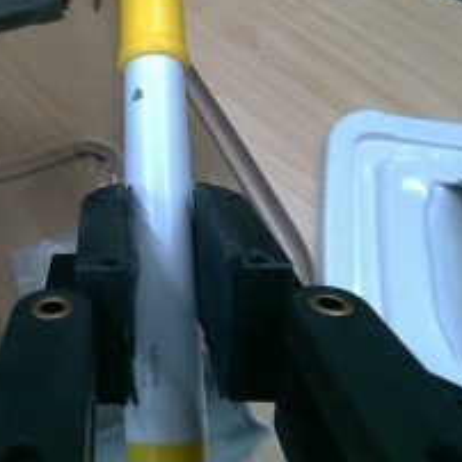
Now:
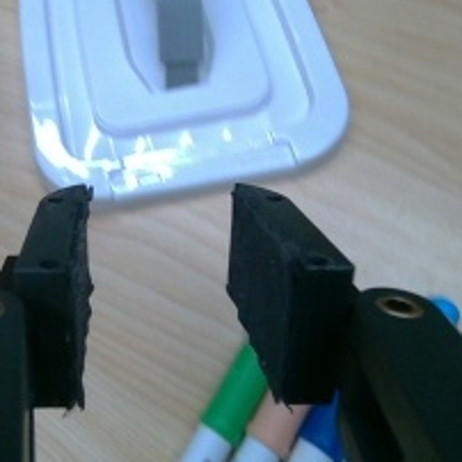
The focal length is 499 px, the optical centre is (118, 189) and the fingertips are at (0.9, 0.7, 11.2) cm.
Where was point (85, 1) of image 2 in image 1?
[393, 227]
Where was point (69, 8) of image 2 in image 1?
[375, 228]
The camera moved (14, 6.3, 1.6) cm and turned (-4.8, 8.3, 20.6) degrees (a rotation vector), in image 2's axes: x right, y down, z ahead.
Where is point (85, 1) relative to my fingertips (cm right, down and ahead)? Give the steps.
In image 1: (393, 227)
Lens distortion: small
Without the rotation = (393, 227) rotated by (4.8, -8.3, -20.6) degrees = (296, 104)
Parallax in x = 296 - 85 = 211 px
Pixels from centre = 296 - 118 = 178 px
Depth = (focal length · move right - pixels from centre · move ahead) / parallax = (499 · 14 - 178 · 1.6) / 211 = (6986 - 284.8) / 211 = 6701.2 / 211 = 31.8 cm
Right of the camera = (x - centre x) · depth / focal length = (85 - 118) · 31.8 / 499 = -2.1 cm
Down from the camera = (y - centre y) · depth / focal length = (1 - 189) · 31.8 / 499 = -12.0 cm
From the fingertips = (right, down, depth) - fingertips = (-2.1, -12.0, 31.8) - (0.9, 0.7, 11.2) = (-3.0, -12.7, 20.6) cm
Would the fingertips close on that exact spot? no
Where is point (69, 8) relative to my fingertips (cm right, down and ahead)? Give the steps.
In image 1: (375, 228)
Lens distortion: small
Without the rotation = (375, 228) rotated by (4.8, -8.3, -20.6) degrees = (282, 111)
Parallax in x = 282 - 69 = 213 px
Pixels from centre = 282 - 118 = 164 px
Depth = (focal length · move right - pixels from centre · move ahead) / parallax = (499 · 14 - 164 · 1.6) / 213 = (6986 - 262.4) / 213 = 6723.6 / 213 = 31.6 cm
Right of the camera = (x - centre x) · depth / focal length = (69 - 118) · 31.6 / 499 = -3.1 cm
Down from the camera = (y - centre y) · depth / focal length = (8 - 189) · 31.6 / 499 = -11.5 cm
From the fingertips = (right, down, depth) - fingertips = (-3.1, -11.5, 31.6) - (0.9, 0.7, 11.2) = (-4.0, -12.2, 20.4) cm
Would the fingertips close on that exact spot? no
